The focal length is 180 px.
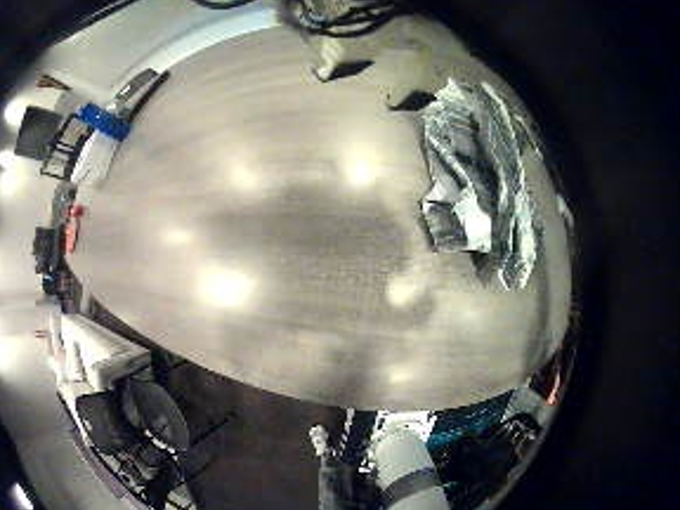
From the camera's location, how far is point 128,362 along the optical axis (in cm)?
43.5

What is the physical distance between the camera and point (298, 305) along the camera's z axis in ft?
0.643

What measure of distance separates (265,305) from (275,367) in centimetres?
8.1

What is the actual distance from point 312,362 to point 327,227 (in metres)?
0.161

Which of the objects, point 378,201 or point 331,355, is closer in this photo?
point 331,355

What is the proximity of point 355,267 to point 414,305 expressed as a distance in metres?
0.083

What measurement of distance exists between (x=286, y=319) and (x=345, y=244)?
112mm

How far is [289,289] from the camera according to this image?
198 mm

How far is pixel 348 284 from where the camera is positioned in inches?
8.10

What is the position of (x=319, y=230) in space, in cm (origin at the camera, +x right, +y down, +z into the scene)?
(-2.3, -3.0, 21.3)

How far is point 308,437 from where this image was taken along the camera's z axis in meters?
0.813

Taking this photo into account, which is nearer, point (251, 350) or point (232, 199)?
point (251, 350)

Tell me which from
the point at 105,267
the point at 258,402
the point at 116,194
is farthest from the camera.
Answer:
the point at 258,402

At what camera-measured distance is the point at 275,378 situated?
177mm

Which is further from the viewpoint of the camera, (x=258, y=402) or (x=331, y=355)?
(x=258, y=402)

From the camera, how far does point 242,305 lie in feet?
0.619

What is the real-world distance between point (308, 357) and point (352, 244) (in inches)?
5.64

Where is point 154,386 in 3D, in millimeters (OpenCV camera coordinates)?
(-824, 628, 361)

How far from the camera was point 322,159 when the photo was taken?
9.09 inches

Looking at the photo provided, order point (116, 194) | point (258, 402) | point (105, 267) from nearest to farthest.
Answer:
point (105, 267)
point (116, 194)
point (258, 402)

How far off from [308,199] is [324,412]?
1211 mm

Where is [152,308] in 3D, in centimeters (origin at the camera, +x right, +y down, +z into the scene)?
(-30.0, 8.0, 16.8)

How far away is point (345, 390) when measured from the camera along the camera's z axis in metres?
0.184
